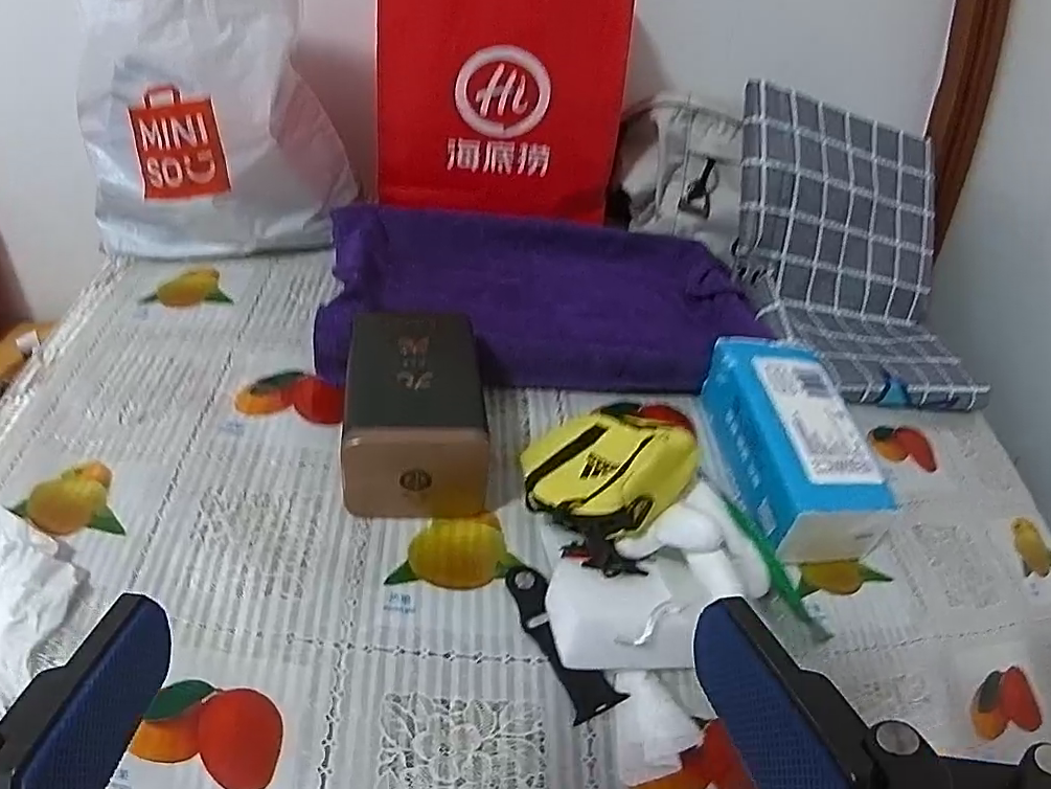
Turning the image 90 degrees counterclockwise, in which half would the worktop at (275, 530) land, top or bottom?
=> bottom
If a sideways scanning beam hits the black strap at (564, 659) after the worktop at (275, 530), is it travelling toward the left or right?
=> right
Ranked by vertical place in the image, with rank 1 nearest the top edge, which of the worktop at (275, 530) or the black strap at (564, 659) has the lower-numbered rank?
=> the worktop
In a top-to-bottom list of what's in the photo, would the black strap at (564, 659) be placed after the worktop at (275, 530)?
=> yes
